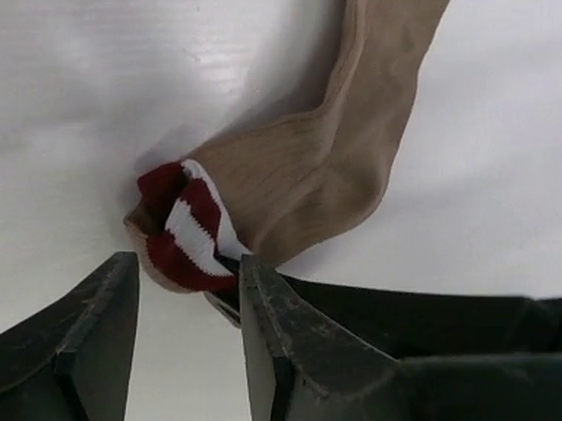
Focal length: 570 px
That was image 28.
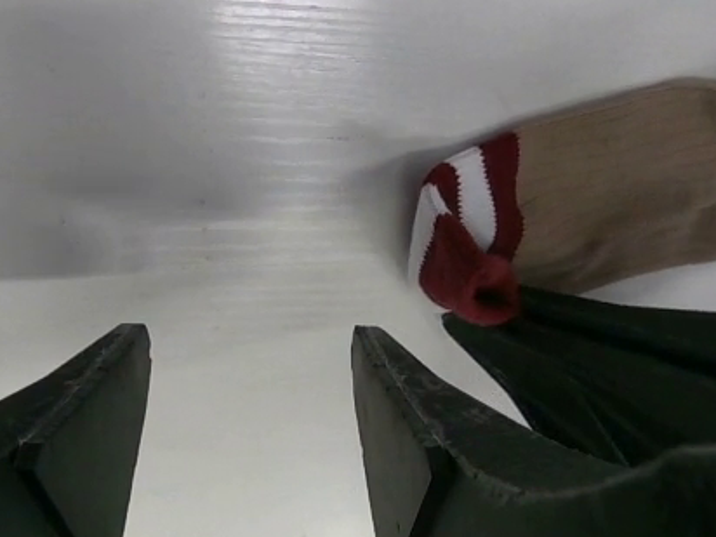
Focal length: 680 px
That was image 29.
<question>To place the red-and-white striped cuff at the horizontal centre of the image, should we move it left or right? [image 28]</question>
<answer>right</answer>
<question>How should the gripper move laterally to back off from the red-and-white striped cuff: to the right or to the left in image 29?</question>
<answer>left</answer>
